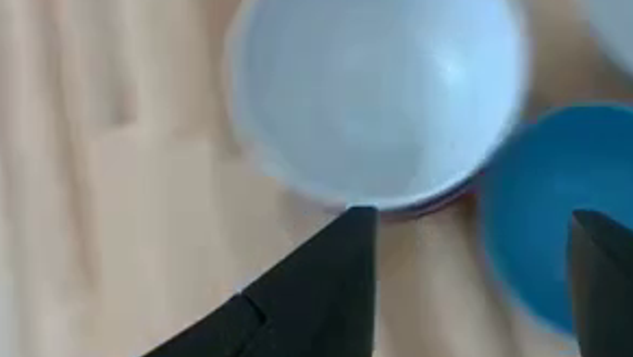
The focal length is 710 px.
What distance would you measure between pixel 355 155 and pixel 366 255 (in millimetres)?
291

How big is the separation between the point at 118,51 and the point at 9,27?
9.1cm

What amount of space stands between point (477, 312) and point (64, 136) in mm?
327

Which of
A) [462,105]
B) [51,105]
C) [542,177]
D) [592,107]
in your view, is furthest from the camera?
[51,105]

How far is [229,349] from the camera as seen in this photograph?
68mm

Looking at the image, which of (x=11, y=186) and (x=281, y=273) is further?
(x=11, y=186)

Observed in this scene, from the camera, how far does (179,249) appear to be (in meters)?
0.517

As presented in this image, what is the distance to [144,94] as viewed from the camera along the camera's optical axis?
21.74 inches

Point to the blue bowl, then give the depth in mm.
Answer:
[607, 159], 461 mm

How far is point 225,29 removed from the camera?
1.835 ft

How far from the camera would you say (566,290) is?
1.485 ft

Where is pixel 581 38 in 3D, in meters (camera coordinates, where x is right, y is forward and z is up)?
(0.207, 0.521, 0.109)

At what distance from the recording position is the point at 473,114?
37.0 cm

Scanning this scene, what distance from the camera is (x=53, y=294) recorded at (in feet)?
1.707

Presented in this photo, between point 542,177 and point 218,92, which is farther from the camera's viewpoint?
point 218,92

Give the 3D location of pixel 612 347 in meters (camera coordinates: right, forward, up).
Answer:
(0.036, 0.083, -0.021)

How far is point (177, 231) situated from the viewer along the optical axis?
1.708 feet

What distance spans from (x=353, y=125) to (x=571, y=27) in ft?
0.782
